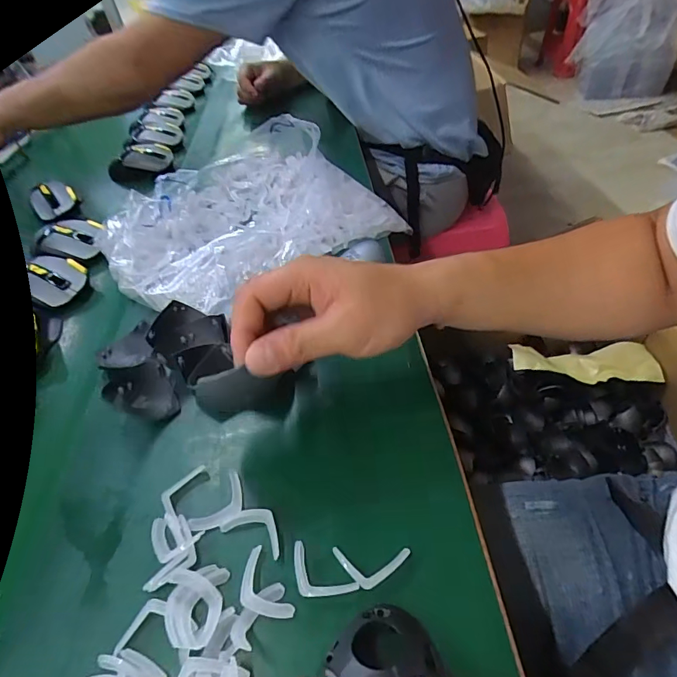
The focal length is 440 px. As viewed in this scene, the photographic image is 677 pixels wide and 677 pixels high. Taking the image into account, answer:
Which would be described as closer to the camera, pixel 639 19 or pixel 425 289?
pixel 425 289

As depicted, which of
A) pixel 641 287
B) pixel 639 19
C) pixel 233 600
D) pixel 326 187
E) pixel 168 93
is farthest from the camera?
pixel 639 19

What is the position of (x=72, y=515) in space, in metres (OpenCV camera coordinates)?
(-0.189, 0.126, 0.313)

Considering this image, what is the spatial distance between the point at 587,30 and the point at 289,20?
203.4cm

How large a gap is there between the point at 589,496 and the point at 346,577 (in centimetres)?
26.3

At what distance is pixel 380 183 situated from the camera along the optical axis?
82.2 centimetres

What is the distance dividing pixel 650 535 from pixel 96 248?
0.651m

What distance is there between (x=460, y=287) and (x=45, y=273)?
1.502 ft

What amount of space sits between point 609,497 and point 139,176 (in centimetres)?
77.5

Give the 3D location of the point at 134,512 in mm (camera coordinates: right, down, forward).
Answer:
(-144, 122, 310)

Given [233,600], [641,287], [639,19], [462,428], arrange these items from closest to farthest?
[233,600] → [641,287] → [462,428] → [639,19]

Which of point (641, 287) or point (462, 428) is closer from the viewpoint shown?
point (641, 287)

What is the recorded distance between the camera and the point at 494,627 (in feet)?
0.820

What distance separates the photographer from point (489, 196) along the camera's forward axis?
3.194 ft

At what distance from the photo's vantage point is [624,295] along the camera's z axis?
35.8cm

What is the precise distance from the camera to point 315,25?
66.6 cm

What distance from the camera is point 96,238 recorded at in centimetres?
55.7

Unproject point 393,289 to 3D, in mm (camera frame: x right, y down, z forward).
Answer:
(37, -32, 293)

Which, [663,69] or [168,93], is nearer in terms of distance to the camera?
[168,93]

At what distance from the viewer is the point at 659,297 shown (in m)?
0.359

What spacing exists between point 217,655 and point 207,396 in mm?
145

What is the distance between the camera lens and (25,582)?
0.289 meters

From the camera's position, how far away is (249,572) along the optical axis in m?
0.272
